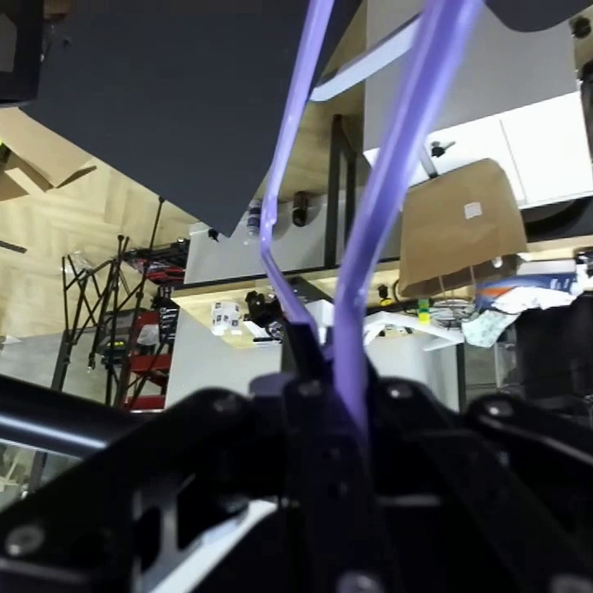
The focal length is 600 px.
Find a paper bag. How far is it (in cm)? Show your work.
Position in the image: (463, 225)
Edge pixels: (401, 242), (519, 212)
Apparent size = √((519 − 401)² + (242 − 212)²) = 122 px
True size ≈ 28.2 cm
Depth = focal length × true size ÷ apparent size = 600 × 28.2 ÷ 122 = 138.7 cm
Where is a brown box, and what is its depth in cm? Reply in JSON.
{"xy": [57, 161], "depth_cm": 202.4}
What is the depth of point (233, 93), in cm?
103.7
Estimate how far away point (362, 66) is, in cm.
113.0
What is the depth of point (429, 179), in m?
1.571
